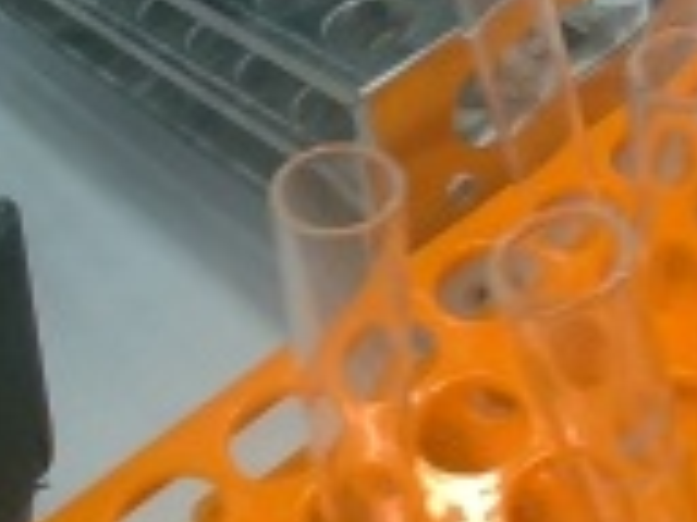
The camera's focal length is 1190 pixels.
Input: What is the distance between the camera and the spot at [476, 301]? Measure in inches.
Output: Its depth is about 8.4in.
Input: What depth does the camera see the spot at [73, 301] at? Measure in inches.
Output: Looks like 12.2in.
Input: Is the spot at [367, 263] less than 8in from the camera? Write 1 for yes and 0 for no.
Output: 1
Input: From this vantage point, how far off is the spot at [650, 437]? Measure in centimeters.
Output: Around 12.8cm.
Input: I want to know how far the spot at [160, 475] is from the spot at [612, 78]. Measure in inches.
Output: Just about 5.4in.
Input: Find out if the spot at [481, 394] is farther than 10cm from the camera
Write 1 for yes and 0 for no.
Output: 1
